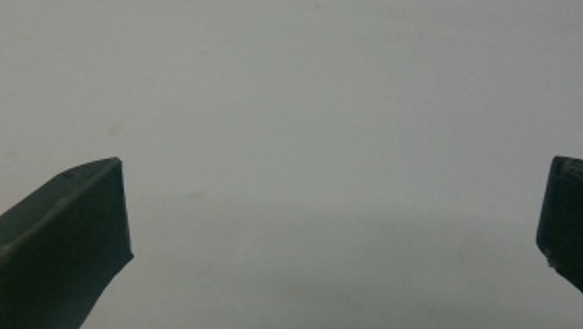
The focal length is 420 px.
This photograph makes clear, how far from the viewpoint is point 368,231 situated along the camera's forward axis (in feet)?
0.519

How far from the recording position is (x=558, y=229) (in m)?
0.083

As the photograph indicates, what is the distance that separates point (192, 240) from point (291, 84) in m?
0.091

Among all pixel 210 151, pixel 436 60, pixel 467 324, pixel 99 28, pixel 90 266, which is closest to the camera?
pixel 90 266

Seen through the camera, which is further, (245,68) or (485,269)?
(245,68)

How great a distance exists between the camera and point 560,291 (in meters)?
0.141

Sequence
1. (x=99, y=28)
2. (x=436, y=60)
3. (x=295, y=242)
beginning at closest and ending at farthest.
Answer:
(x=295, y=242), (x=436, y=60), (x=99, y=28)

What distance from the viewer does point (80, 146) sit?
19.2cm

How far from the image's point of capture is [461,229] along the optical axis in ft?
0.512

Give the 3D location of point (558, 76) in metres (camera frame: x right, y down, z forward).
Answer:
(0.129, -0.042, 0.199)

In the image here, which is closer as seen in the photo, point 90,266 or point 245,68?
point 90,266

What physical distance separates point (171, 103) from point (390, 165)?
10.8cm

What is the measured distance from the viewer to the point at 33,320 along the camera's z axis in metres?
0.063

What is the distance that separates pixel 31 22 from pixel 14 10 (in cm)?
2.2

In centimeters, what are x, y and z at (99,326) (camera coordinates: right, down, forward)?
(-6.4, 5.4, 14.3)

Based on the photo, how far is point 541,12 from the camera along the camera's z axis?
230 mm

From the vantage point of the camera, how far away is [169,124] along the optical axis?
196 mm

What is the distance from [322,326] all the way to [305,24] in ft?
0.537

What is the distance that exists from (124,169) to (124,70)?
2.64 inches

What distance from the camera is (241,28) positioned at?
23.8 cm

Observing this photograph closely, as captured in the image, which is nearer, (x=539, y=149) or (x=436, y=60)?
(x=539, y=149)

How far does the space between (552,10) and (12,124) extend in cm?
29.1

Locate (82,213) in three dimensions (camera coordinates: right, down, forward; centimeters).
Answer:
(-3.6, 0.8, 7.3)
